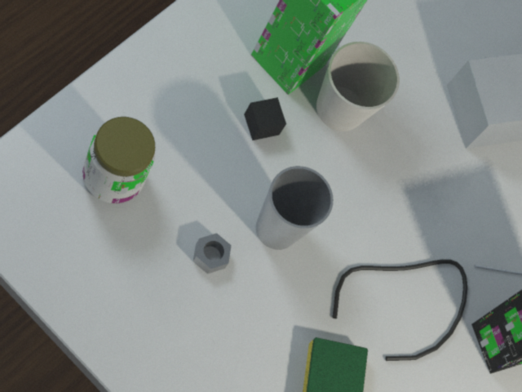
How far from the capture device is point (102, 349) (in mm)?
1546

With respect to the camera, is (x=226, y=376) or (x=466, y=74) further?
(x=466, y=74)

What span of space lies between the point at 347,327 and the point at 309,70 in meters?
0.312

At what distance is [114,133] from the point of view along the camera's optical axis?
1532 millimetres

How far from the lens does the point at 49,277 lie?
1561 millimetres

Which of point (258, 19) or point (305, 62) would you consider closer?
point (305, 62)

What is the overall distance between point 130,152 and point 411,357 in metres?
0.408

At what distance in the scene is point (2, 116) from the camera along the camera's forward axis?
96.20 inches

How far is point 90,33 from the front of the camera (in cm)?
254.0

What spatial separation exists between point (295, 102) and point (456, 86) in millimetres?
206

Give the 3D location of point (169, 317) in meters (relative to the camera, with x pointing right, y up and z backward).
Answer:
(-0.104, -0.137, -1.578)

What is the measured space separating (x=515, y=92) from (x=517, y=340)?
32.0cm

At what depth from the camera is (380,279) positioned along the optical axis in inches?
65.17

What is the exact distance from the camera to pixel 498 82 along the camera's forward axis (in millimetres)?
1699

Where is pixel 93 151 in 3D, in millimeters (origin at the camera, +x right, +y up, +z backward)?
(-185, 49, -1538)

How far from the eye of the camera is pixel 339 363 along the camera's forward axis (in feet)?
5.186
